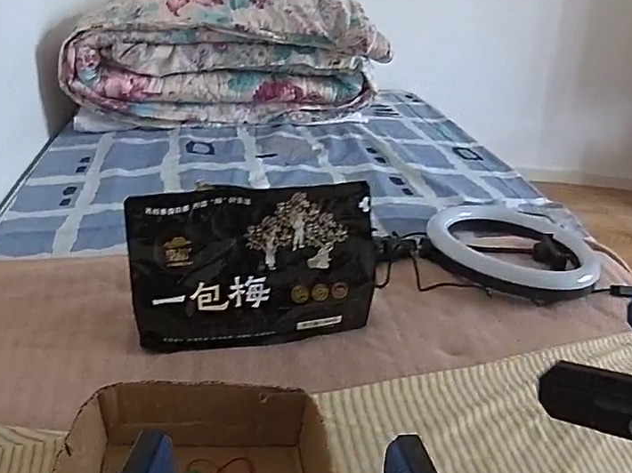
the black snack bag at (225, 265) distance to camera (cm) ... 51
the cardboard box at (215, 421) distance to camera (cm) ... 41
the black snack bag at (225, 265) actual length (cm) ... 23
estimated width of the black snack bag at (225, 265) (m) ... 0.15
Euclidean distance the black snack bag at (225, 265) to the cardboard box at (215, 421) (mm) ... 160
